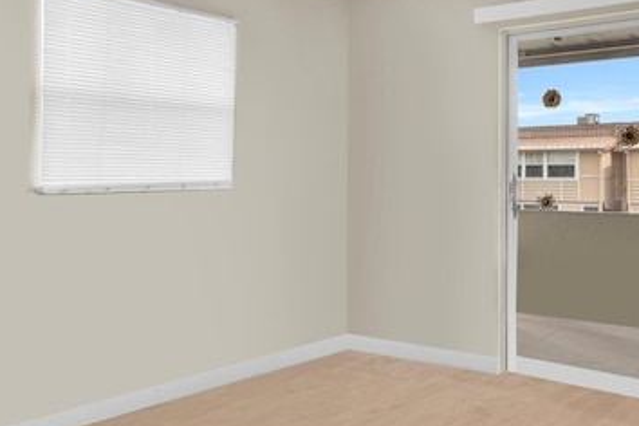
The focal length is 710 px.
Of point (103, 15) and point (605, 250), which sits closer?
point (103, 15)

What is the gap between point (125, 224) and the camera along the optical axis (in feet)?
12.3

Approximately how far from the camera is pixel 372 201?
5107 millimetres

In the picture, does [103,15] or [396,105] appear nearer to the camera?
[103,15]

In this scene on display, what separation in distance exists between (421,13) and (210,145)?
1.75m

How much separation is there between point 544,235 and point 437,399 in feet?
4.18

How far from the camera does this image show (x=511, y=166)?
455 centimetres

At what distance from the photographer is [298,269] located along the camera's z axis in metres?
4.87

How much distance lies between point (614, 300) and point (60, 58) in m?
3.42

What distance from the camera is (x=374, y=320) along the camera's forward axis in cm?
515

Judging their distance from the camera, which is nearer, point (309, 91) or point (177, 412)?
point (177, 412)

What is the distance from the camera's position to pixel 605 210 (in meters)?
4.20

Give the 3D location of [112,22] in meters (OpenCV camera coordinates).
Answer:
(-1.08, -0.99, 3.59)

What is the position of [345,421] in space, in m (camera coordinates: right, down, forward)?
(0.13, 1.06, 3.71)

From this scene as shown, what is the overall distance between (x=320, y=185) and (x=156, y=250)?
1485mm

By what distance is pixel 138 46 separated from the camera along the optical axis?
3717 millimetres

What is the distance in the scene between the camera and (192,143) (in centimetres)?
406

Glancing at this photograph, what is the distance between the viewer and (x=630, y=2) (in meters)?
3.87

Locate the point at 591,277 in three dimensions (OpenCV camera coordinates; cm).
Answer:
(166, 38, 437)

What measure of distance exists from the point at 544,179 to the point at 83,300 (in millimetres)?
2823

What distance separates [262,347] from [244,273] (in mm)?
514
